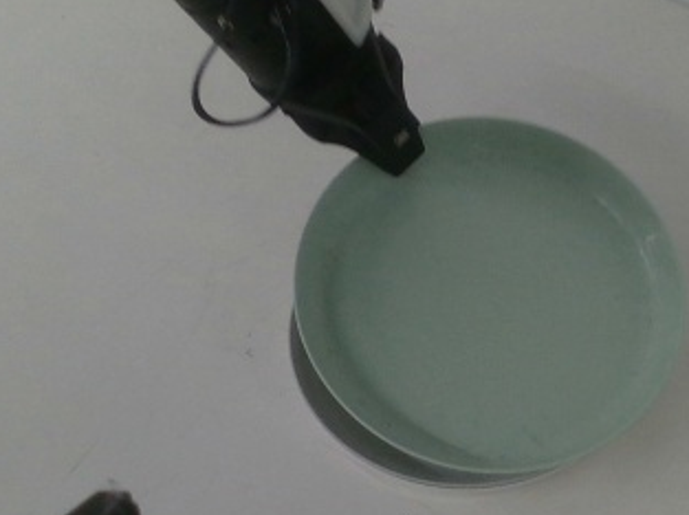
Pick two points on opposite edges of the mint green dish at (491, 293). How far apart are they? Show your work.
True size ≈ 18.5 cm
Edges: (322, 381), (655, 215)
Apparent size = √((655 − 322)² + (381 − 215)²) = 372 px
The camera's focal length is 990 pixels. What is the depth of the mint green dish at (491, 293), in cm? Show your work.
Distance = focal length × true size ÷ apparent size = 990 × 18.5 ÷ 372 = 49.2 cm
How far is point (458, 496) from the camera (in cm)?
48.2
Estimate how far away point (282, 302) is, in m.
0.555
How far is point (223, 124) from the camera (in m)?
0.636
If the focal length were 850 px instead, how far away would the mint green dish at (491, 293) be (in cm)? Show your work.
Distance = focal length × true size ÷ apparent size = 850 × 18.5 ÷ 372 = 42.3 cm
